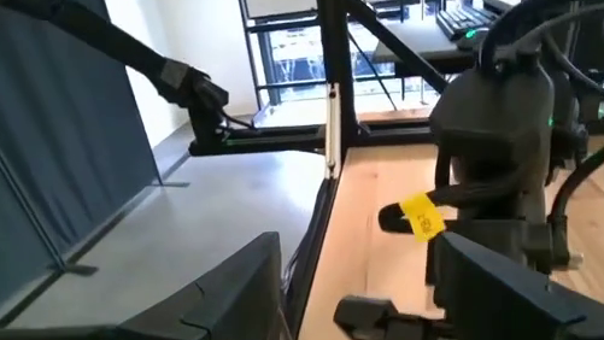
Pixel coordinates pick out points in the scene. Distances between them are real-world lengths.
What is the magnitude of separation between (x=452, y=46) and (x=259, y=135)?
0.566m

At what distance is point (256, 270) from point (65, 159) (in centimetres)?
223.1

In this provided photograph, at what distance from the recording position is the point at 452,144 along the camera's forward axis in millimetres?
216

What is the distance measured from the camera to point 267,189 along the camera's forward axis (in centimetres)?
236.6

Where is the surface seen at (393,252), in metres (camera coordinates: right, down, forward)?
(0.092, 0.082, 0.385)

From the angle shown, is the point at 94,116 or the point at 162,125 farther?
the point at 162,125

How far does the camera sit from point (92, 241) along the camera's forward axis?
6.947ft

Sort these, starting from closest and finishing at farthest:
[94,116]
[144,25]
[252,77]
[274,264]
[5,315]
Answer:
[274,264]
[5,315]
[94,116]
[144,25]
[252,77]

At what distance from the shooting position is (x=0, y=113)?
1.705 metres

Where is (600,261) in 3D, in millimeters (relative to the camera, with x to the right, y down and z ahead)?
(266, 81, 329)

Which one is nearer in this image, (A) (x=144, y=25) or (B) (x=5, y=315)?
(B) (x=5, y=315)

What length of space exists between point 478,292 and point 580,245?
0.356m

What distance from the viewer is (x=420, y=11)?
2.961 m

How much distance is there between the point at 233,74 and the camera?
3.464m

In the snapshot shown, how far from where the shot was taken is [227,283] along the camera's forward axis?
7.5cm

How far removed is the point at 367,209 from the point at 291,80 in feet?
10.084

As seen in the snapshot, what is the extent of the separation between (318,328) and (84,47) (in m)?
2.257

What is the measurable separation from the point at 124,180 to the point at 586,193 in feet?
7.881

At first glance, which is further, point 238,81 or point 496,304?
point 238,81

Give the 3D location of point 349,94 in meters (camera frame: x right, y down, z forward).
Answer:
(0.074, -0.116, 0.605)

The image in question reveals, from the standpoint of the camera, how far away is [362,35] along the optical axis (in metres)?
0.570

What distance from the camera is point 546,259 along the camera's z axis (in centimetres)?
17.1

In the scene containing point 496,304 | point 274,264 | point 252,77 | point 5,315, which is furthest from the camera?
point 252,77
